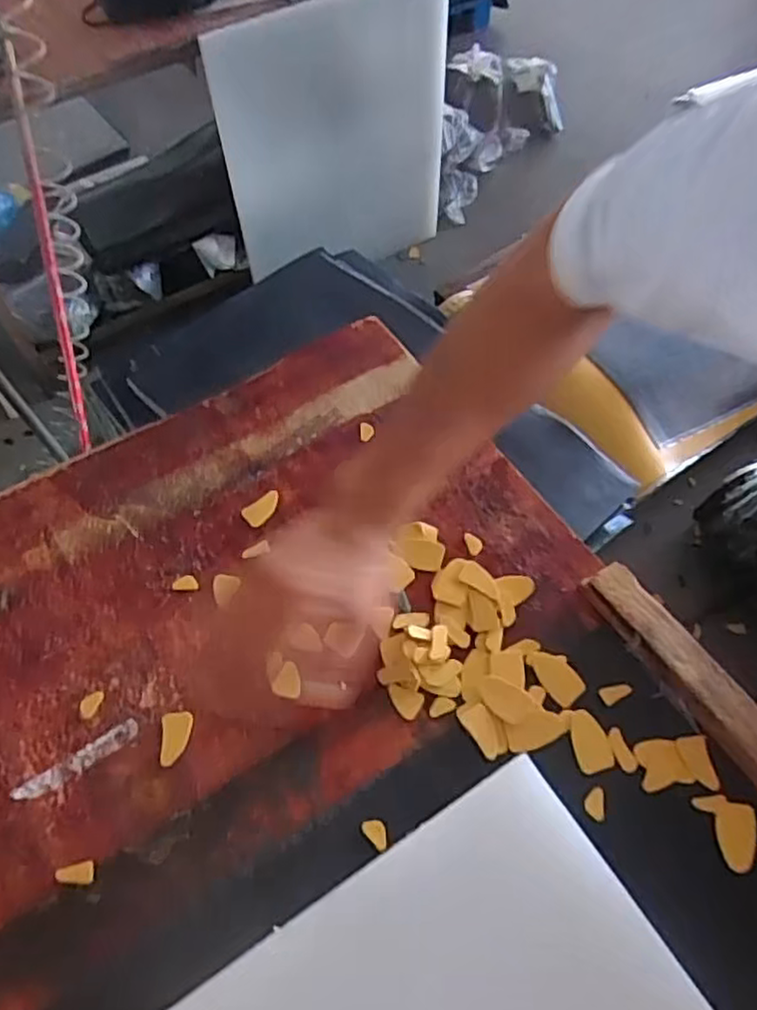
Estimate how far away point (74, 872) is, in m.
0.45
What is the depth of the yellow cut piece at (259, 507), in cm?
59.8
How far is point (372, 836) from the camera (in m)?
0.46
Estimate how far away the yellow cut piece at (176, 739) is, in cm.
49.6
